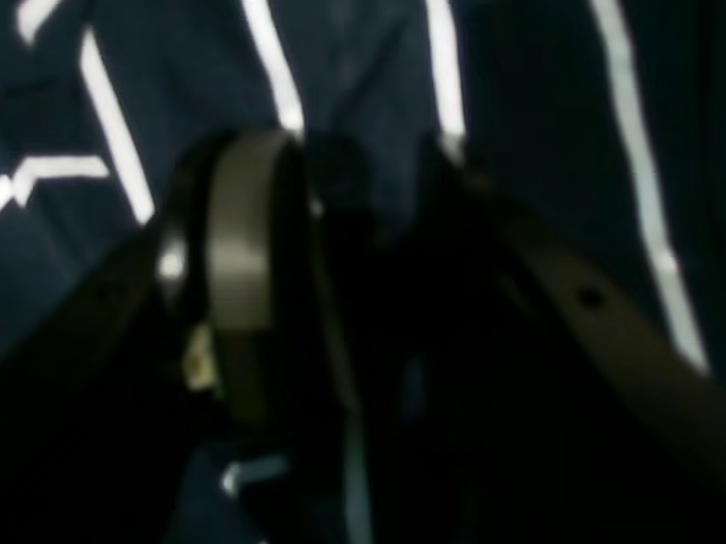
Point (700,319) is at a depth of 11.7cm.
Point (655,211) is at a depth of 11.5cm.
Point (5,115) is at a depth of 12.8cm.
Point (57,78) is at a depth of 12.4cm.
